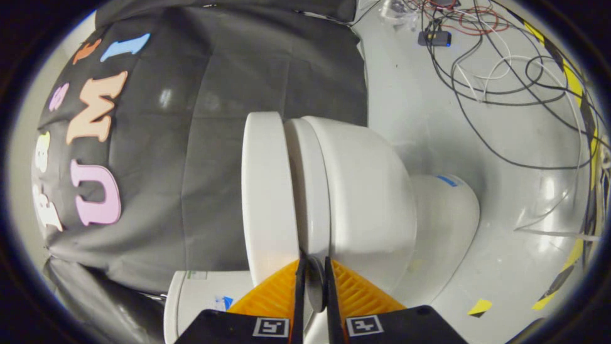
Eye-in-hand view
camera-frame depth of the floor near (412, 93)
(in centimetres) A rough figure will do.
44 centimetres.
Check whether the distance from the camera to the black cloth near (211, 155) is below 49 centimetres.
No.
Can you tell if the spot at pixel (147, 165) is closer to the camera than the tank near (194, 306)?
No.
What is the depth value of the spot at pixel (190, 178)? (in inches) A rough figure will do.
24 inches.
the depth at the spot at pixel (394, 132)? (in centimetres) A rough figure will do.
53 centimetres.
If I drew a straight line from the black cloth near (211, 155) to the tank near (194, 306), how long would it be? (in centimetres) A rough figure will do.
52 centimetres.
